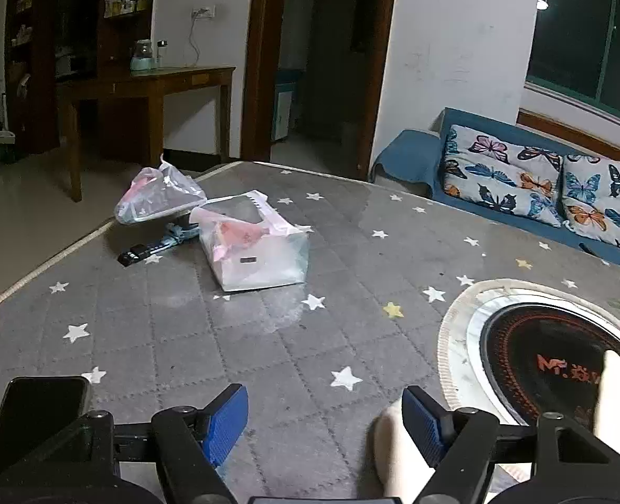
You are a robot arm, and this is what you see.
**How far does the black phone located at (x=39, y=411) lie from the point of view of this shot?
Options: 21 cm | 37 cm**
21 cm

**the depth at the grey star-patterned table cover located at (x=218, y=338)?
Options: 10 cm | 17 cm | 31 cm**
31 cm

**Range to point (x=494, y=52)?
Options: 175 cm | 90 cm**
175 cm

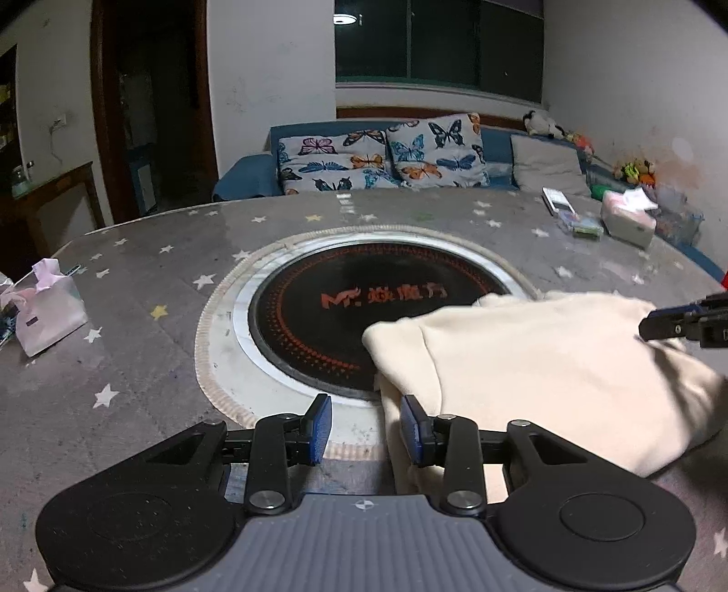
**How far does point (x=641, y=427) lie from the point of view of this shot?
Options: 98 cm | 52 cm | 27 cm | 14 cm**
14 cm

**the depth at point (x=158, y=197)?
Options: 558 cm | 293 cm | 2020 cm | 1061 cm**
293 cm

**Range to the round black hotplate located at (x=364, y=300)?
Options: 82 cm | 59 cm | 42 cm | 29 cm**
29 cm

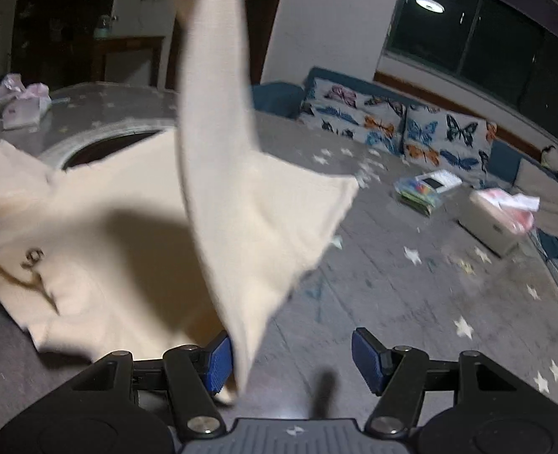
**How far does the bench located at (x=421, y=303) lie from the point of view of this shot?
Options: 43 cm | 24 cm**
24 cm

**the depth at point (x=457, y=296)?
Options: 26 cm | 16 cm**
26 cm

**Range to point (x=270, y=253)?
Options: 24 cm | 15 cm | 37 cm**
24 cm

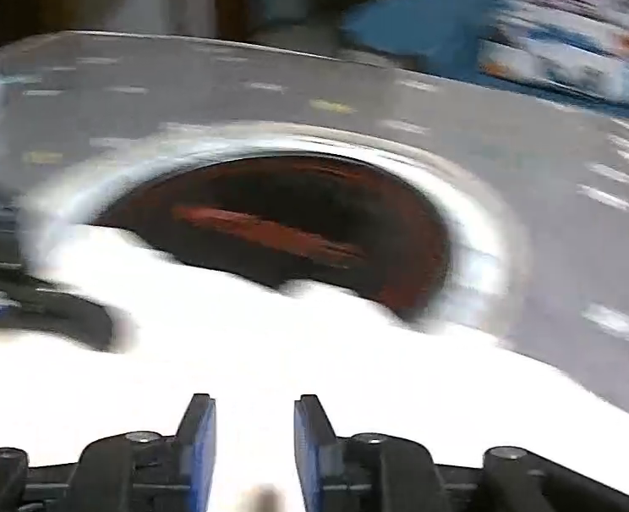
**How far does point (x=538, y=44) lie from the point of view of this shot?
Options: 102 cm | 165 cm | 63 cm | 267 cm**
165 cm

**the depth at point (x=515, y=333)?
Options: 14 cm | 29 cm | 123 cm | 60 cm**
29 cm

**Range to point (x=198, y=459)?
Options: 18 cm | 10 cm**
10 cm

